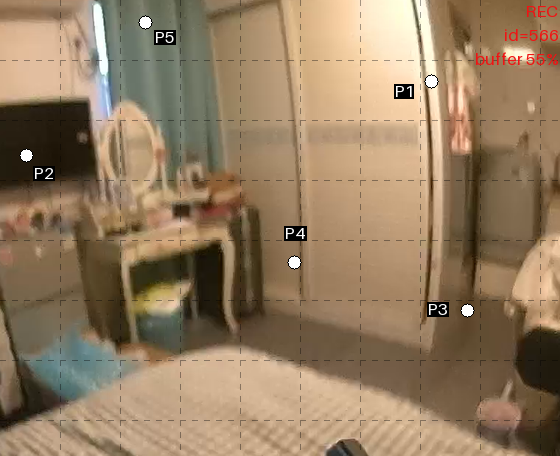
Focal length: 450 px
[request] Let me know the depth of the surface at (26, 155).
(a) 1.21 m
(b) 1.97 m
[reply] (b) 1.97 m
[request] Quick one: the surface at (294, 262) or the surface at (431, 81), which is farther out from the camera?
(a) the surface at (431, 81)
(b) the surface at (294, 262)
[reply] (b) the surface at (294, 262)
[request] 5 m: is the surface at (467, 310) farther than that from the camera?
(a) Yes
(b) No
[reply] (b) No
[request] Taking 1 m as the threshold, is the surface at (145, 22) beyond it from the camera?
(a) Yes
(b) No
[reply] (a) Yes
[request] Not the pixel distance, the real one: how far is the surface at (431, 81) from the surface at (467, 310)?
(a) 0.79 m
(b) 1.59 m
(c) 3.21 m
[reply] (b) 1.59 m
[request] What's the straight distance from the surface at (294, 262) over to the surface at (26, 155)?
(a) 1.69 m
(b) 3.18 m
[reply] (a) 1.69 m
